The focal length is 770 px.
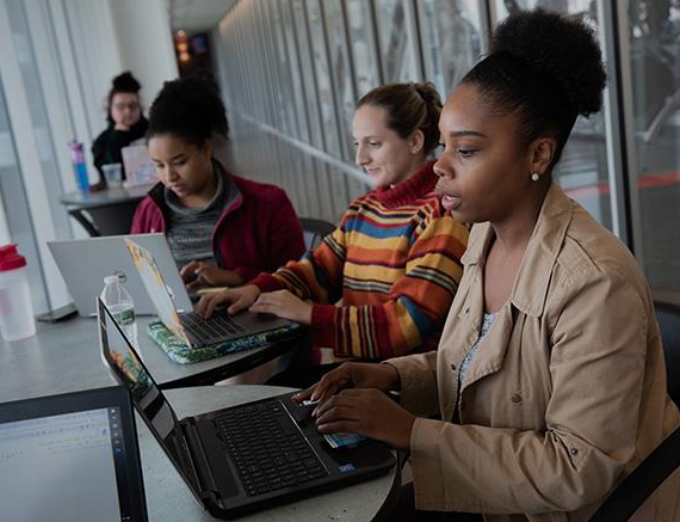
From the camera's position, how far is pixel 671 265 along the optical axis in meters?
3.22

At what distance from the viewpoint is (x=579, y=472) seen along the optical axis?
3.39 ft

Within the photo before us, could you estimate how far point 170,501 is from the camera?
3.47 ft

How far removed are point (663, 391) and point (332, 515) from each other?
0.54m

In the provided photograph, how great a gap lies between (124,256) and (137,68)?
5.49m

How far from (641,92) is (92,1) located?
521 centimetres

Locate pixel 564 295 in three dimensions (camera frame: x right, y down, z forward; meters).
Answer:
(0.32, 0.05, 1.09)

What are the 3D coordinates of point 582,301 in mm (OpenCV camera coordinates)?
(337, 56, 1071)

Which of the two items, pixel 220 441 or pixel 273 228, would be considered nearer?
pixel 220 441

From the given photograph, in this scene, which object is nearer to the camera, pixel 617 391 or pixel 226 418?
pixel 617 391

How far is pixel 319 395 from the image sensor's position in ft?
4.23

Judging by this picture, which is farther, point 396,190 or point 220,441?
point 396,190

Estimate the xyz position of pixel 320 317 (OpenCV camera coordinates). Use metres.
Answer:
(-0.05, 0.13, 1.82)

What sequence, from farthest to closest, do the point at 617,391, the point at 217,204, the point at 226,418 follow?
the point at 217,204 > the point at 226,418 > the point at 617,391

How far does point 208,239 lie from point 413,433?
1.49 m

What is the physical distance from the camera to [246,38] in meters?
17.3

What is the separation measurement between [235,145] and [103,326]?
16.4 m

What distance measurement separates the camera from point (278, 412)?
127cm

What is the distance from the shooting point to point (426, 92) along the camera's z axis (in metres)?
2.08

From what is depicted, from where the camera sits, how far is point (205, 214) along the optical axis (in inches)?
98.1

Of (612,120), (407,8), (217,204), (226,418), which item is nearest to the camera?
(226,418)

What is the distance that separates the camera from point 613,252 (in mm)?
1104

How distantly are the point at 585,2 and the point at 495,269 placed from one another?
7.48 ft
